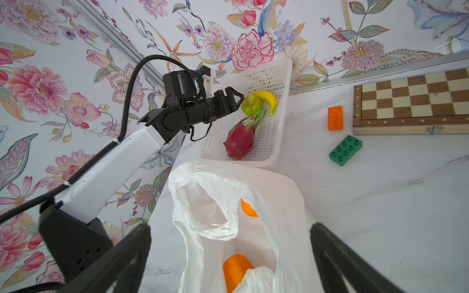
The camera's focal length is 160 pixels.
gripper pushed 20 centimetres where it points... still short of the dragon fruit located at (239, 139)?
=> Yes
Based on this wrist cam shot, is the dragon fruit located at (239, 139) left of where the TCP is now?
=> No
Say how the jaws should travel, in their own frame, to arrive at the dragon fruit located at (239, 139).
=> Right by 3.9 centimetres, down by 13.4 centimetres and forward by 37.4 centimetres
